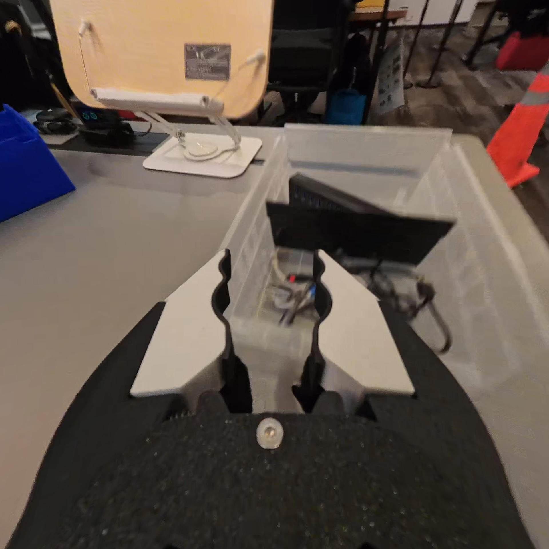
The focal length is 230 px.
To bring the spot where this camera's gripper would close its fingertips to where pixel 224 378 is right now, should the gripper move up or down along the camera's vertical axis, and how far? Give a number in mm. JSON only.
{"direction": "down", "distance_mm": 49}

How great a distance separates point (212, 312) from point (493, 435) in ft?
0.811

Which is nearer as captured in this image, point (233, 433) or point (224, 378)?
point (233, 433)

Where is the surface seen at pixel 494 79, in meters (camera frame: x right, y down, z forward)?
(2.478, -2.192, 2.590)

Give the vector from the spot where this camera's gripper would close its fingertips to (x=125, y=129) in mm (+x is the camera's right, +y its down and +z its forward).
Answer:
(-361, -337, 406)

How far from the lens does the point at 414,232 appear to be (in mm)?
243

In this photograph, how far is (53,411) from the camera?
0.211 metres

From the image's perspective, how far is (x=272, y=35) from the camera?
1.358 metres

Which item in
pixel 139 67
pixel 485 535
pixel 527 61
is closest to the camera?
pixel 485 535

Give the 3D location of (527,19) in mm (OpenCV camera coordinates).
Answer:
(2906, -2932, 2649)

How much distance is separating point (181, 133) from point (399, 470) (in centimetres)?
62.8

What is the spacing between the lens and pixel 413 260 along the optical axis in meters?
0.278

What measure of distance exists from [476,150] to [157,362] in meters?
0.633

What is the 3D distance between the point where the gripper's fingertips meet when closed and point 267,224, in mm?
133

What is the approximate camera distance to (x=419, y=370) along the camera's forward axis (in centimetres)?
6.6

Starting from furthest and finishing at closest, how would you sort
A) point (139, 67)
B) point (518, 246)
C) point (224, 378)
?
point (139, 67), point (518, 246), point (224, 378)

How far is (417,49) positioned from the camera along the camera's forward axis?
11.403 ft

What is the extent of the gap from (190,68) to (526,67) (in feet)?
14.569

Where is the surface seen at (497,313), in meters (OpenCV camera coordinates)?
(0.157, 0.028, 0.162)

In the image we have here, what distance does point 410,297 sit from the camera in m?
0.237

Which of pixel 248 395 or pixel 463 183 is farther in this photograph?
pixel 463 183

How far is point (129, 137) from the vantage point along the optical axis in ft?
1.888

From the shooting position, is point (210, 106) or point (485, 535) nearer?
point (485, 535)

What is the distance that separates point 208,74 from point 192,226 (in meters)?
0.212

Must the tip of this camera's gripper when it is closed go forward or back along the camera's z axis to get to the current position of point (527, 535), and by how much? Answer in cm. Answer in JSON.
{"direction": "back", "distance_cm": 11.2}

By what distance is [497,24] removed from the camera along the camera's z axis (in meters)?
3.621

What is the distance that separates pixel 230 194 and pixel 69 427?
0.398 meters
